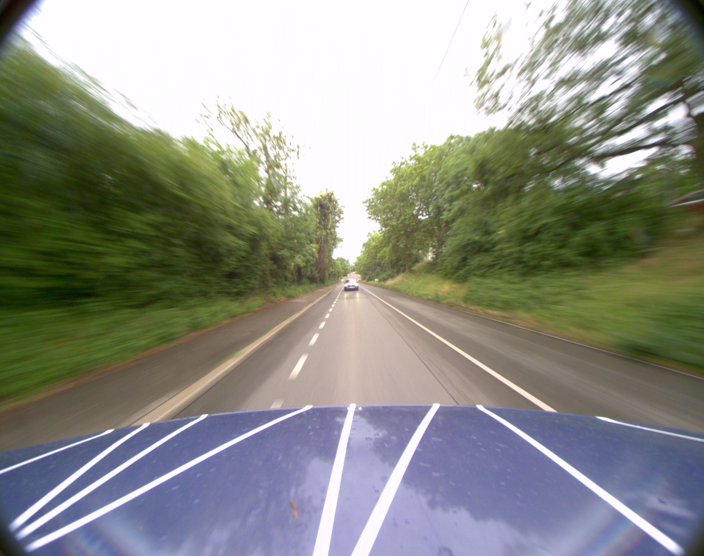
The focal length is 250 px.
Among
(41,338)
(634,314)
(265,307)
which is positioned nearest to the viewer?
(41,338)

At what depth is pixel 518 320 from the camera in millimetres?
8575

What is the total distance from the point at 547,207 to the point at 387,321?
7451 mm

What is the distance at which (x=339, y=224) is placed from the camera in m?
39.5

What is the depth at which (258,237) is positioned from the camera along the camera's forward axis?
1027 centimetres

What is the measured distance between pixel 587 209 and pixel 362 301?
11683 mm

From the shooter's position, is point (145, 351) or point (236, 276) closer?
point (145, 351)

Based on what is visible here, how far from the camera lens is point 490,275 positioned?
13.3m

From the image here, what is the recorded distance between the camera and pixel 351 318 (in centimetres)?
1017

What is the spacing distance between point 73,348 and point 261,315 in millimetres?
6506

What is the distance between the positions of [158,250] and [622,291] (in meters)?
12.2

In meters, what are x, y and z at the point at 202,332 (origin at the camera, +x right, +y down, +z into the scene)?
(-4.01, 1.37, 6.56)

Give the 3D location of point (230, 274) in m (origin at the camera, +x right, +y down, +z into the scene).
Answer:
(-4.79, -0.27, 9.65)

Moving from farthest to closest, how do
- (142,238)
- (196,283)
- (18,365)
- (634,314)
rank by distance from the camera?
(196,283), (634,314), (142,238), (18,365)

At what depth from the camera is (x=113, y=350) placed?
428 cm

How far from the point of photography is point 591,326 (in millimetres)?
6259

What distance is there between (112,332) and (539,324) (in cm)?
1078

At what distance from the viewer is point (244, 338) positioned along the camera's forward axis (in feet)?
21.6

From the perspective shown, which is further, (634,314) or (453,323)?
(453,323)

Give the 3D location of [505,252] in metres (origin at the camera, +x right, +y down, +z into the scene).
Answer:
(7.15, -1.34, 11.66)

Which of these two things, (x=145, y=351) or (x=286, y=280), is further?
(x=286, y=280)

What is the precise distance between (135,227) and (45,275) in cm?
137

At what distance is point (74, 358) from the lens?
12.0 feet
